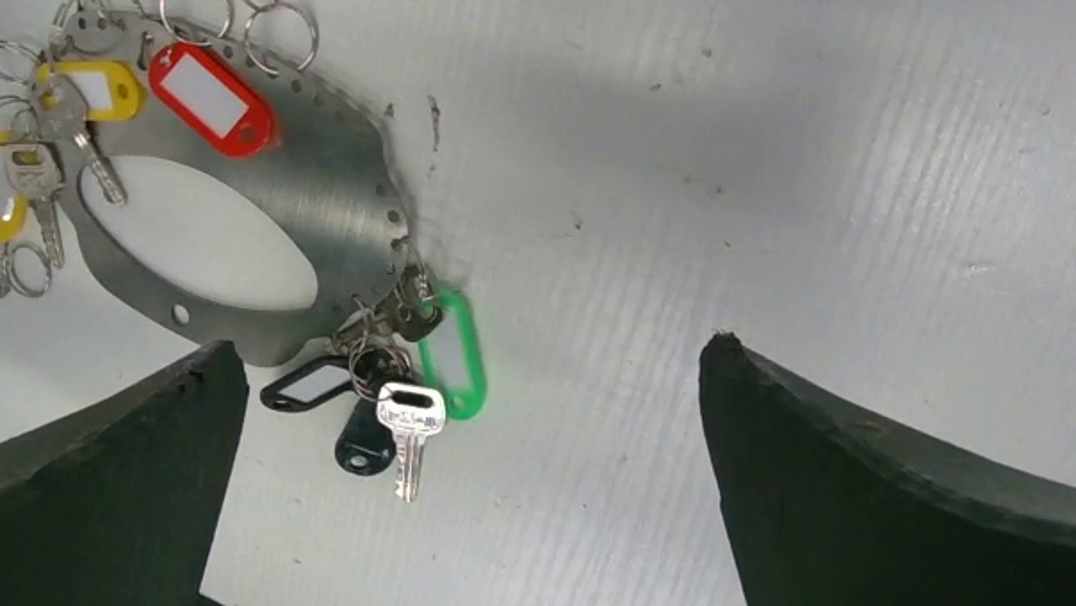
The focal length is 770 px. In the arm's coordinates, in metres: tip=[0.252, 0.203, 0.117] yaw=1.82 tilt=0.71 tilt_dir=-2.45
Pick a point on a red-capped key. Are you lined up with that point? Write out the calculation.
Red-capped key: pixel (216, 102)
Where the gripper would land if lowered vertically: (584, 243)
Offset right in the image ~ -0.124 m
Offset up in the image ~ 0.042 m
Image right, in the arm's axes = (cos(yaw), sin(yaw)) = (cos(1.82), sin(1.82)) = (-0.247, 0.969)
Image up, in the arm's axes = (-sin(yaw), cos(yaw)) = (-0.969, -0.247)
Move = offset right * image right + offset up * image up = -0.124 * (-0.247, 0.969) + 0.042 * (-0.969, -0.247) = (-0.010, -0.131) m
New position = tip + move = (0.252, 0.203) + (-0.010, -0.131) = (0.242, 0.072) m
Length of the move = sqrt((-0.010)**2 + (-0.131)**2) = 0.131 m
Lined up (within 0.02 m)? 0.131 >= 0.02, so no
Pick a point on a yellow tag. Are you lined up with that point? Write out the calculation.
Yellow tag: pixel (105, 82)
Where the gripper would land if lowered vertically: (584, 243)
Offset right in the image ~ -0.178 m
Offset up in the image ~ 0.048 m
Image right, in the arm's axes = (cos(yaw), sin(yaw)) = (cos(1.82), sin(1.82)) = (-0.247, 0.969)
Image up, in the arm's axes = (-sin(yaw), cos(yaw)) = (-0.969, -0.247)
Move = offset right * image right + offset up * image up = -0.178 * (-0.247, 0.969) + 0.048 * (-0.969, -0.247) = (-0.003, -0.184) m
New position = tip + move = (0.252, 0.203) + (-0.003, -0.184) = (0.249, 0.019) m
Length of the move = sqrt((-0.003)**2 + (-0.184)**2) = 0.184 m
Lined up (within 0.02 m)? 0.184 >= 0.02, so no
